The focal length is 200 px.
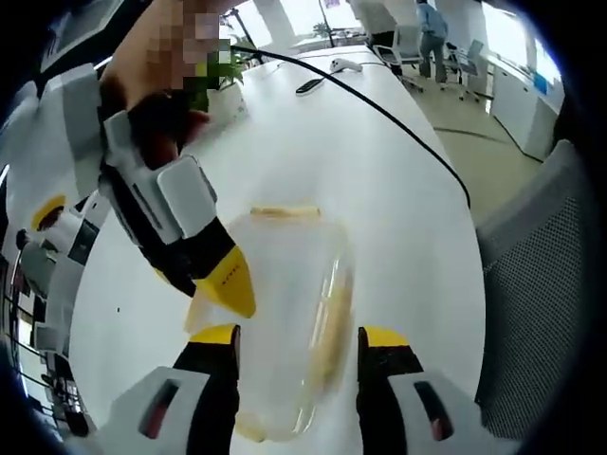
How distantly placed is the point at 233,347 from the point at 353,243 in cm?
16.6

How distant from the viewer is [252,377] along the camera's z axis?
166 millimetres

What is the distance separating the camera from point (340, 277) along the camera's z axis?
0.651 feet

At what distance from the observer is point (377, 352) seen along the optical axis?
0.243ft

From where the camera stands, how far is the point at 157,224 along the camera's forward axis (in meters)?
0.07

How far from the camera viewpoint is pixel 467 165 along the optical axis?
1.10m

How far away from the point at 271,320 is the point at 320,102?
0.48 meters

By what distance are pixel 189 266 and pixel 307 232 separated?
6.43 inches

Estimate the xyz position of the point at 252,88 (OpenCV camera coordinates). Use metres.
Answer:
(-0.212, -0.650, 0.703)

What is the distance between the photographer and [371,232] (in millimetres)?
214

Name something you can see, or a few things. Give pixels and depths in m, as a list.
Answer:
- white table (398, 218): 0.212 m

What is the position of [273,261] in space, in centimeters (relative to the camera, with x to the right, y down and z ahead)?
(-3.1, 3.1, 23.0)

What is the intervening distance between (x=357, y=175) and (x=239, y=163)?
0.23m

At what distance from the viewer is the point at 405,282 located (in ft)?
0.57

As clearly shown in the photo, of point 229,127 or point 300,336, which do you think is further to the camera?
point 229,127

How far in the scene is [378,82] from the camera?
0.43 m

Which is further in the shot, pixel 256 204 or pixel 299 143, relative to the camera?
pixel 299 143

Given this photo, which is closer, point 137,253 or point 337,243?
point 337,243
